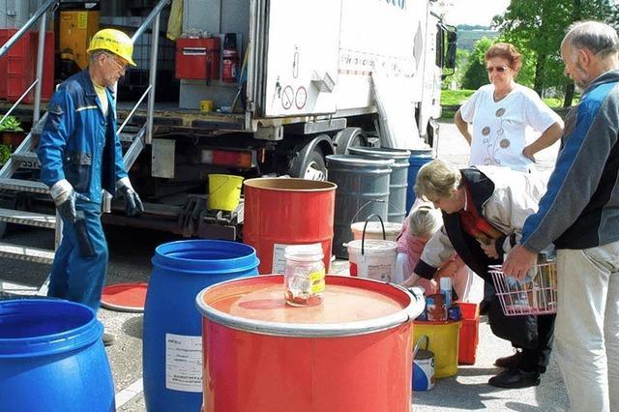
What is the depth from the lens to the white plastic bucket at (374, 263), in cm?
518.4
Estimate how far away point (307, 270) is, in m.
2.766
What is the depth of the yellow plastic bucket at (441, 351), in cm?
458.2
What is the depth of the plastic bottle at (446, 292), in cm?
462.9
